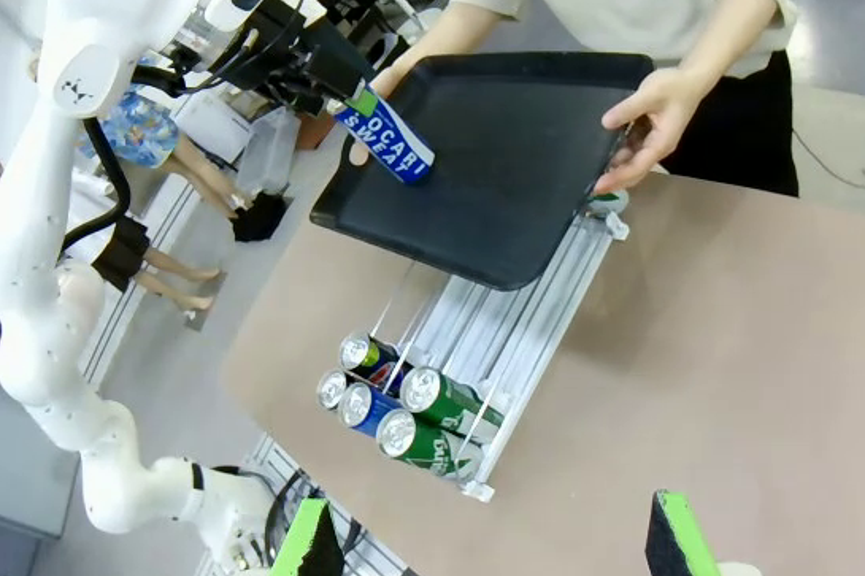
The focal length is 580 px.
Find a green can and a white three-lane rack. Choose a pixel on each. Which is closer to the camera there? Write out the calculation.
Green can: at (411, 441), depth ≈ 56.8 cm
White three-lane rack: at (492, 338), depth ≈ 74.5 cm
Depths: 56.8 < 74.5
Closer: green can
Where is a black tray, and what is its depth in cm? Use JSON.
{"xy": [516, 137], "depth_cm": 62.2}
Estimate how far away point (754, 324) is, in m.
0.576
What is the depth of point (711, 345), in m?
0.594
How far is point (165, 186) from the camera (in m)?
3.468
